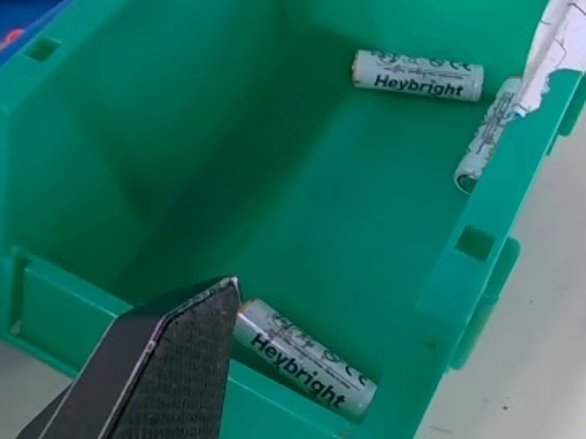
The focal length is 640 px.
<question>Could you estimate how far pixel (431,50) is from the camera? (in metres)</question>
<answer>Roughly 0.241 m.</answer>
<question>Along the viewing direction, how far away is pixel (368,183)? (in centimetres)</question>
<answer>Roughly 23.2 cm.</answer>
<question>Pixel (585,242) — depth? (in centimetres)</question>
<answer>Roughly 22.0 cm.</answer>
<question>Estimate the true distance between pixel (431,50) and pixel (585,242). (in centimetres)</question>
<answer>Roughly 9.2 cm.</answer>
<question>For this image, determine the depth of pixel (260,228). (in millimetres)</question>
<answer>Roughly 223 mm.</answer>
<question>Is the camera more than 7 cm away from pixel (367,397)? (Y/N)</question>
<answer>Y.</answer>
